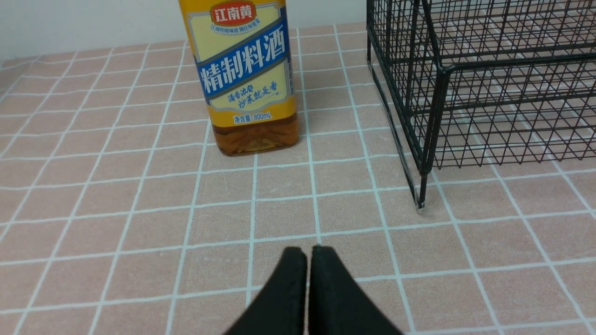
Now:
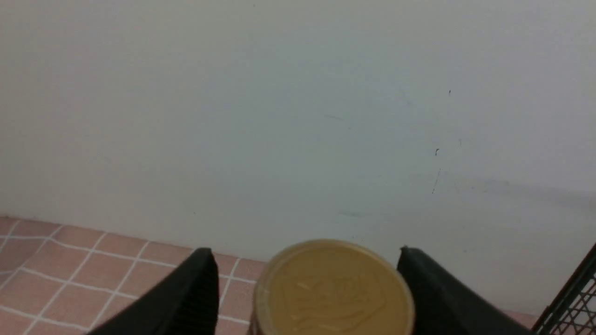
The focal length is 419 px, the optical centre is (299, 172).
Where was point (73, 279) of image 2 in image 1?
[66, 75]
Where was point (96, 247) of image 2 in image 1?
[75, 58]
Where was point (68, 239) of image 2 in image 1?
[50, 60]
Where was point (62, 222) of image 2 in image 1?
[41, 53]
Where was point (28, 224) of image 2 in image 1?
[14, 60]
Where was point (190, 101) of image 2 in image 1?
out of view
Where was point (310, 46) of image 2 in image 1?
out of view
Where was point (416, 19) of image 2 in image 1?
out of view
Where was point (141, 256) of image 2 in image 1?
[113, 54]
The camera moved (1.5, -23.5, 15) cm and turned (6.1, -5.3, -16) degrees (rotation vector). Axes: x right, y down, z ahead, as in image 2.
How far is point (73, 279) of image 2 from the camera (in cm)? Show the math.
Same point in image 1: (66, 75)
Lens distortion: small
Corrected for the turn = (66, 75) rotated by (-6.1, 5.3, 16) degrees = (146, 73)
Parallax in y = 73 − 279 = -206 px
Pixels from centre = 73 − 172 = -99 px
Depth = (focal length × move down − pixels from centre × move ahead) / parallax = (419 × (-23.5) − (-99) × 15) / (-206) = (-9846.5 − (-1485)) / (-206) = -8361.5 / (-206) = 40.6 cm
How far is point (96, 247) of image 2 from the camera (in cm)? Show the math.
Same point in image 1: (75, 58)
Lens distortion: small
Corrected for the turn = (75, 58) rotated by (-6.1, 5.3, 16) degrees = (159, 60)
Parallax in y = 60 − 247 = -187 px
Pixels from centre = 60 − 172 = -112 px
Depth = (focal length × move down − pixels from centre × move ahead) / parallax = (419 × (-23.5) − (-112) × 15) / (-187) = (-9846.5 − (-1680)) / (-187) = -8166.5 / (-187) = 43.7 cm
